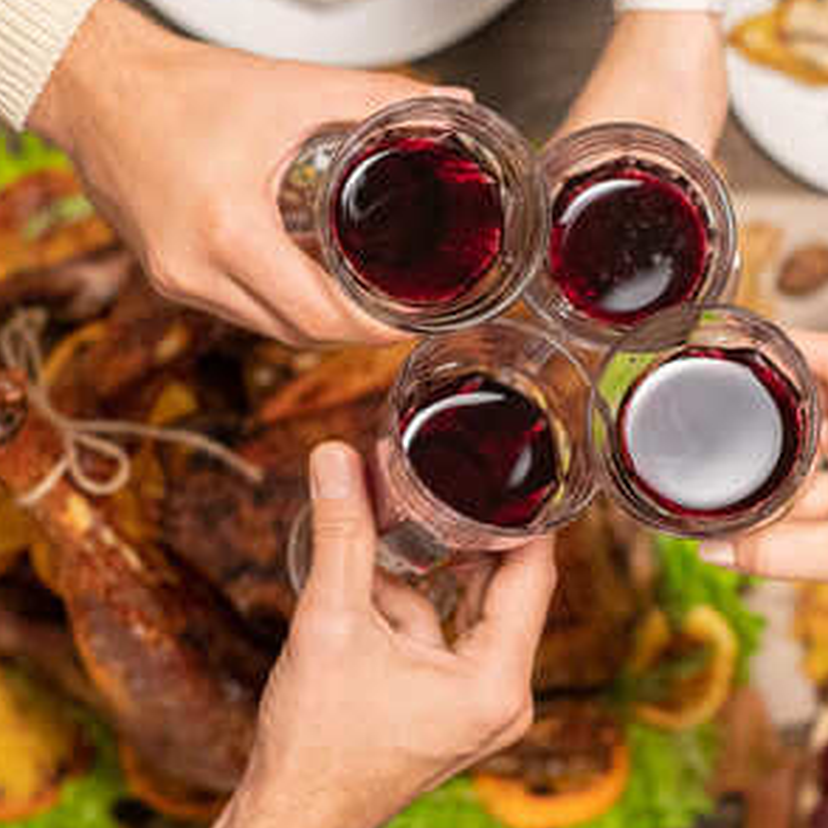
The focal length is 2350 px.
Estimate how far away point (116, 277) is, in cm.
105.4
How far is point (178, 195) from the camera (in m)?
0.873
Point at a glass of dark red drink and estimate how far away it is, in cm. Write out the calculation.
Position in the image: (474, 449)
Opposite edges: (299, 590), (570, 353)
Apparent size = √((570 − 299)² + (590 − 353)²) = 360 px
Physical size ≈ 13.4 cm
Distance from the camera = focal length × physical size / apparent size = 2350 × 13.4 / 360 = 87.5 cm
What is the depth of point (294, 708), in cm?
86.9
